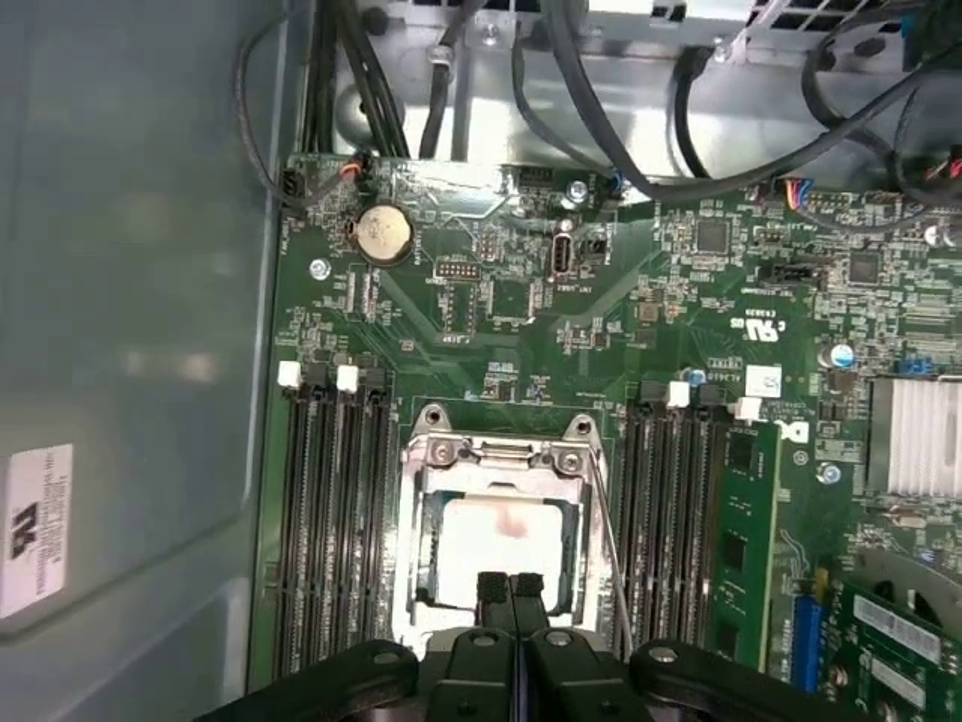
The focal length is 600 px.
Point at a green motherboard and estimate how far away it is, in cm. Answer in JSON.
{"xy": [713, 337], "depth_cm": 22.2}
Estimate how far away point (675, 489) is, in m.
0.218
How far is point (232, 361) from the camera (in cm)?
19.8
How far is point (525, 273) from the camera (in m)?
0.223
